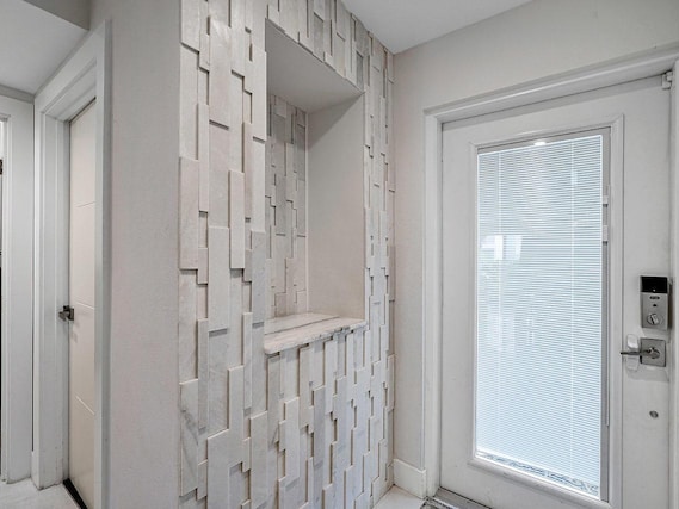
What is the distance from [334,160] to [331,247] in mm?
450

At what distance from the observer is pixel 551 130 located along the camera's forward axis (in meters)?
1.61

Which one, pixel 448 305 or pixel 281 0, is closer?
pixel 281 0

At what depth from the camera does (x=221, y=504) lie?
3.46ft

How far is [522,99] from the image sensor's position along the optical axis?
1.65 meters

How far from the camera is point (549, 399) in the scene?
1.65 metres

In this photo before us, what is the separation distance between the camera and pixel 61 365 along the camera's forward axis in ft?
6.29

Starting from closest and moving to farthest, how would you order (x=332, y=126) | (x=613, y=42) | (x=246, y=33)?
1. (x=246, y=33)
2. (x=613, y=42)
3. (x=332, y=126)

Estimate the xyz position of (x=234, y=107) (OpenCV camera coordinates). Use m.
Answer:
(-0.32, -0.45, 1.09)

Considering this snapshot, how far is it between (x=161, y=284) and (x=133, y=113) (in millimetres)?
585

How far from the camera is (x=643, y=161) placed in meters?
1.44

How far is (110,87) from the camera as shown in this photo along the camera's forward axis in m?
1.26

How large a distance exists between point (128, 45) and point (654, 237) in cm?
208

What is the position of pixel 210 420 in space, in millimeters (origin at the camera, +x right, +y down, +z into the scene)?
(-371, 478, 1024)

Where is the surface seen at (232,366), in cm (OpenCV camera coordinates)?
(-33, 34, 108)

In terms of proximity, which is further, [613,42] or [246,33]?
[613,42]

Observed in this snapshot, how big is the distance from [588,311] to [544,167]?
0.68 m

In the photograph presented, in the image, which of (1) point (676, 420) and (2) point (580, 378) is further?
(2) point (580, 378)

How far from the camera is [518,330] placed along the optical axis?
172 centimetres

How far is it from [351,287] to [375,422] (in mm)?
700

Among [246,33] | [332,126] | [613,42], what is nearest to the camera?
[246,33]

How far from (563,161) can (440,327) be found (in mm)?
991

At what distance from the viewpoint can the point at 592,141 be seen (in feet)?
5.05
